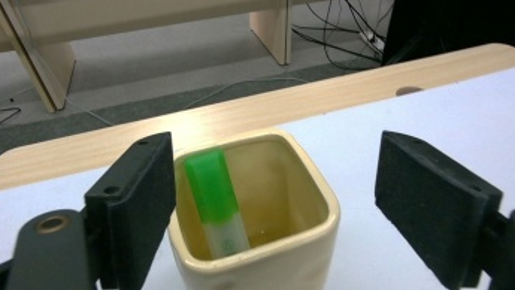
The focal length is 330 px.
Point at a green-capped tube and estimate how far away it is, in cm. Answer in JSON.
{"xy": [215, 198], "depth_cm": 18.2}
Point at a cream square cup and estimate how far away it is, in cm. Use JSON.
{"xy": [263, 268], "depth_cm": 15.0}
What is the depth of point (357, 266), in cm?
26.1
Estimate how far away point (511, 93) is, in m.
0.44
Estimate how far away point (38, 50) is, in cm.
138.2
